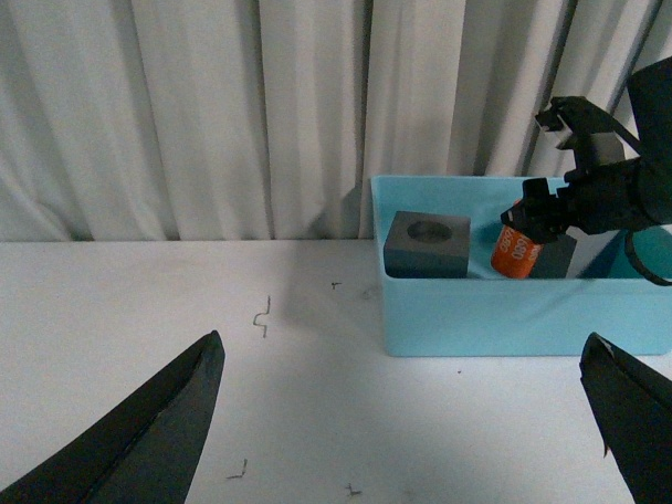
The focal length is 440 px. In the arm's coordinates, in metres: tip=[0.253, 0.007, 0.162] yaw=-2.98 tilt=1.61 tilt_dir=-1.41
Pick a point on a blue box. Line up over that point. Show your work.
Blue box: pixel (482, 315)
Spot straight below the gripper: below the image
Gap right in the image ≈ 0.118 m
Gap up in the image ≈ 0.250 m
Image right, in the arm's axes = (cos(yaw), sin(yaw)) = (cos(-2.98), sin(-2.98)) = (-0.987, -0.161)
Image up, in the arm's axes = (-sin(yaw), cos(yaw)) = (0.161, -0.987)
Move = gap right × image right + gap up × image up = 0.118 × (-0.987, -0.161) + 0.250 × (0.161, -0.987) = (-0.076, -0.266) m
Goal = tip + move = (0.253, 0.007) + (-0.076, -0.266) = (0.177, -0.259) m
Distance to move = √((-0.076)² + (-0.266)²) = 0.277 m
Lined up already (within 0.02 m)? 0.277 ≥ 0.02, so no
